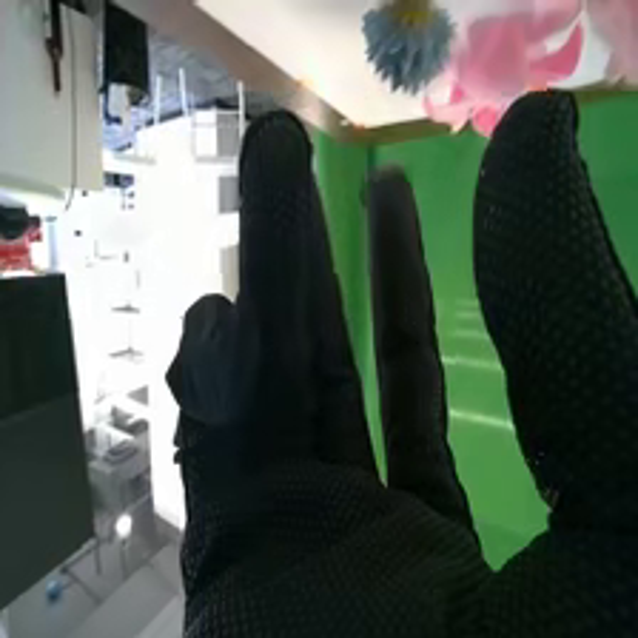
point (92, 44) z-depth: 1.73 meters
sensor-to-point (200, 132) distance: 2.80 meters
point (129, 502) observed depth: 3.87 meters
point (175, 106) camera distance: 2.80 meters
